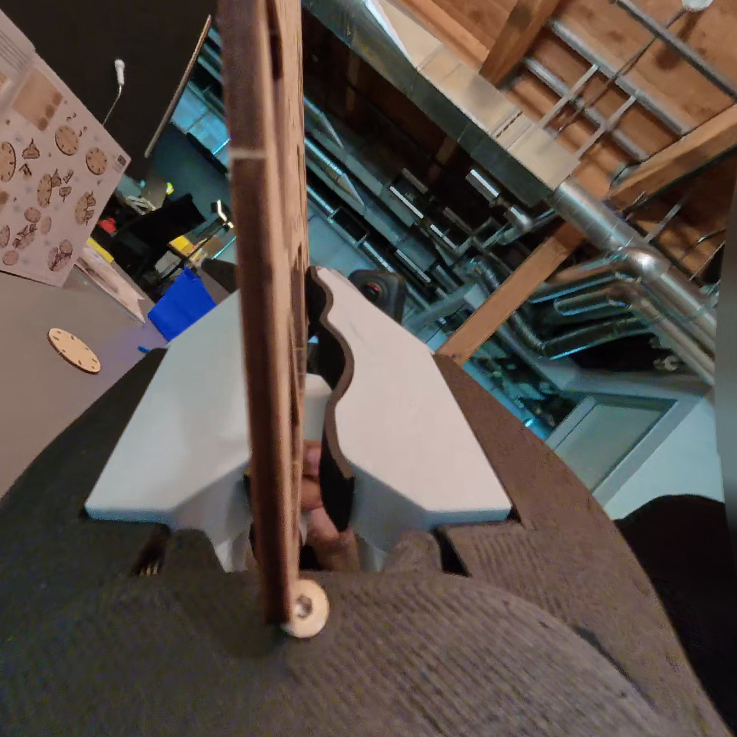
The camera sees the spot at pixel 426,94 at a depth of 2.7 m.
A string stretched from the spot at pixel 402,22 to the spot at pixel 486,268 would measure 2.3 m.
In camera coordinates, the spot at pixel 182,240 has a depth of 4.1 m.
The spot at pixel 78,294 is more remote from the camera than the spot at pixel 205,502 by 0.4 m.
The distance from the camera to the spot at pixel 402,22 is 2.6 m.
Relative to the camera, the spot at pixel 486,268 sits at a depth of 4.4 m.
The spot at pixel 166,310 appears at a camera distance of 0.7 m.
